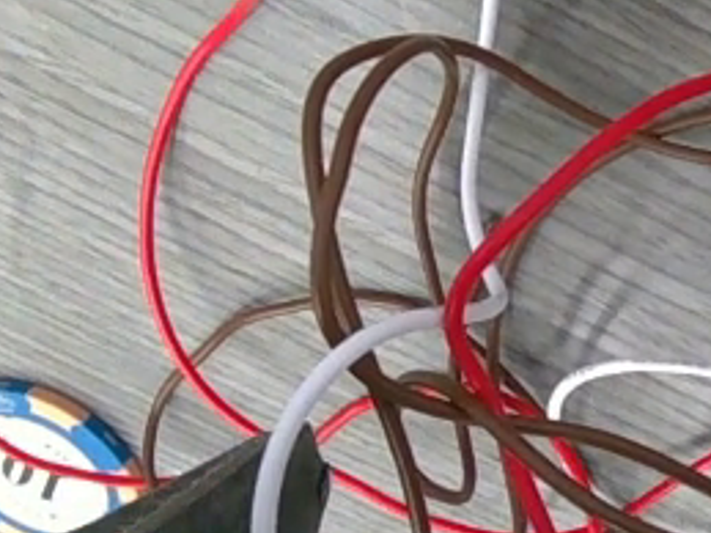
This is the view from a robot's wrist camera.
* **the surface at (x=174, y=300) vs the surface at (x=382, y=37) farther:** surface at (x=174, y=300)
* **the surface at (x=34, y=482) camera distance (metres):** 0.23
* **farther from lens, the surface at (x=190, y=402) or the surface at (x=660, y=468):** surface at (x=190, y=402)
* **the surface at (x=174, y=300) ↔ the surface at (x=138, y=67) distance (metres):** 0.04
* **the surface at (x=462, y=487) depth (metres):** 0.20
